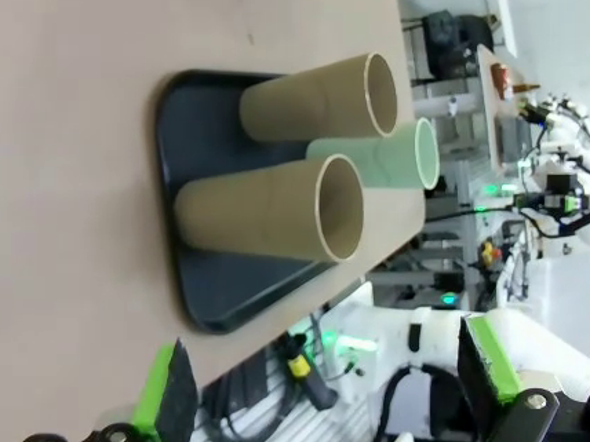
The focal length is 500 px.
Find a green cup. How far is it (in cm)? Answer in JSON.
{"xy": [401, 159], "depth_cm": 59.3}
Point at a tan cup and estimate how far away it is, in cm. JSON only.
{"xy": [297, 209], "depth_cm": 36.4}
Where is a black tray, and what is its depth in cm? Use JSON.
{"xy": [226, 288], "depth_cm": 50.0}
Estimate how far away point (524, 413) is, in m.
0.085
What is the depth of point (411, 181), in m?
0.599
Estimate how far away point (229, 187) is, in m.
0.414
